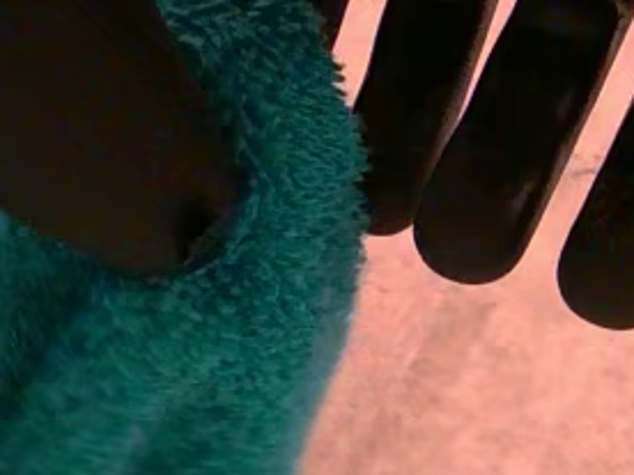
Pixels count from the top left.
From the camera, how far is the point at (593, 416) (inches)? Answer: 20.5 inches.
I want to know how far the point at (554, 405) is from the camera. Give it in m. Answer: 0.532 metres.
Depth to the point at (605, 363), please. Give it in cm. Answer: 53.4 centimetres.
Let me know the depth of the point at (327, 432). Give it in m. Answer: 0.569 metres.
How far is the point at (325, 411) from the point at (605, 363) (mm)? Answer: 176 millimetres.
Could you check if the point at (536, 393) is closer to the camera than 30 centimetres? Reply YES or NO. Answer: NO.
